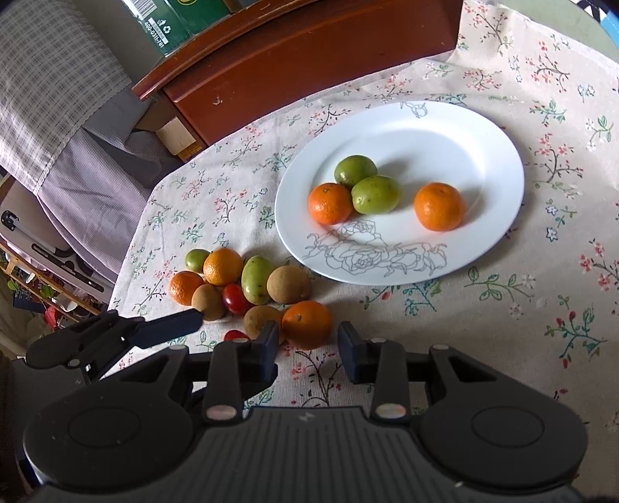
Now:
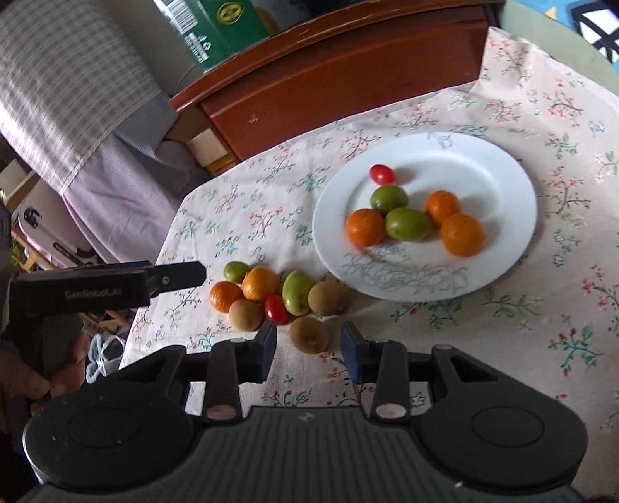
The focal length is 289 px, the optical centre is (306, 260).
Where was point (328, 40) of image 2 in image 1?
[291, 13]
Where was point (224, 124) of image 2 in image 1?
[189, 108]
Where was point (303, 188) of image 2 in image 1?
[268, 168]
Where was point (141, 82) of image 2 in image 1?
[110, 74]
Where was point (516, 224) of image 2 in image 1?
[501, 196]
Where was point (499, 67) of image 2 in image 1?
[477, 34]
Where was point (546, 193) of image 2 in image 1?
[533, 161]
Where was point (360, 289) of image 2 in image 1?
[324, 272]
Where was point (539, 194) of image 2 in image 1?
[526, 162]
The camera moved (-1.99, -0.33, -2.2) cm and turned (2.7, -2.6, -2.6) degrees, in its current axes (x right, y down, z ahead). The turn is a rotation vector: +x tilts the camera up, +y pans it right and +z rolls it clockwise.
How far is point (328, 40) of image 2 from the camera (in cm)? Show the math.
Same point in image 1: (291, 13)
Lens distortion: too large to triangulate
Estimated depth ≈ 27.9 cm
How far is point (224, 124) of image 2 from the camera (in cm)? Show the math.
Same point in image 1: (189, 108)
Lens distortion: too large to triangulate
Estimated depth ≈ 38.7 cm
